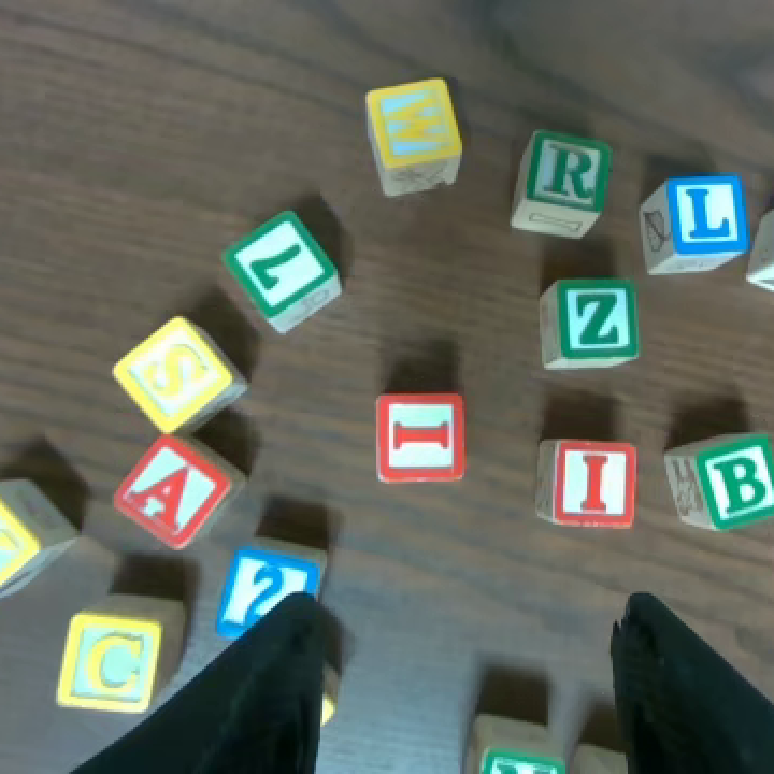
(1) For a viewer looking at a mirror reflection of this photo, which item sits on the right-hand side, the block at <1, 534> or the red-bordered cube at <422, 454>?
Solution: the block
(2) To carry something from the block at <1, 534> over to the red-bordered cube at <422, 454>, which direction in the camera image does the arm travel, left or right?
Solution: right
